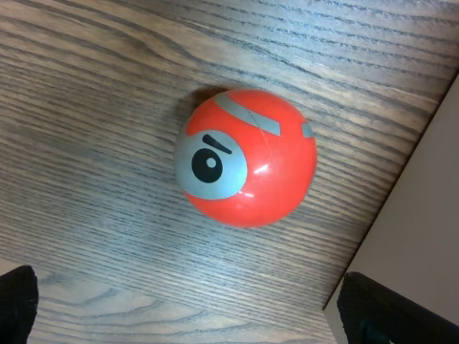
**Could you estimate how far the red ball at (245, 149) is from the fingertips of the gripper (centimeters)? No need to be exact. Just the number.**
5

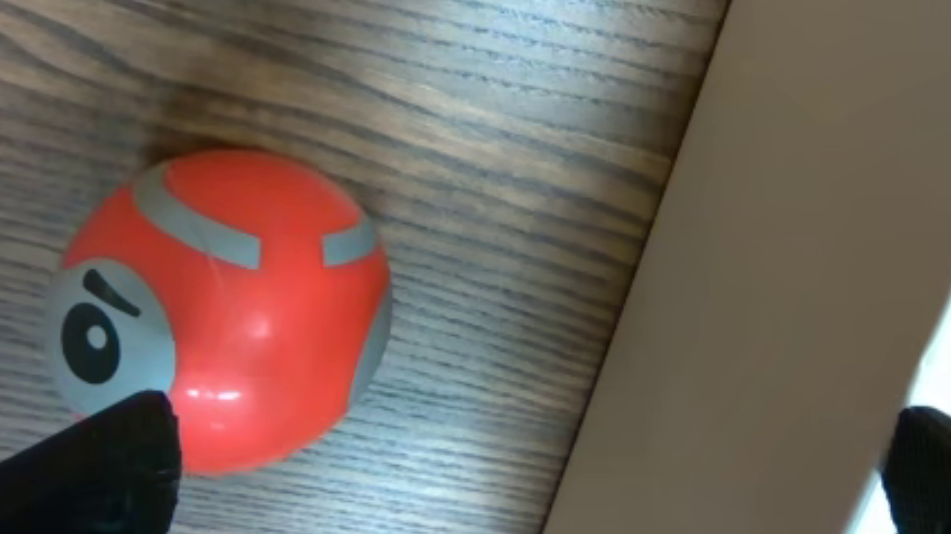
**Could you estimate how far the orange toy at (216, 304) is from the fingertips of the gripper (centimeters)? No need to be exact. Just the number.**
5

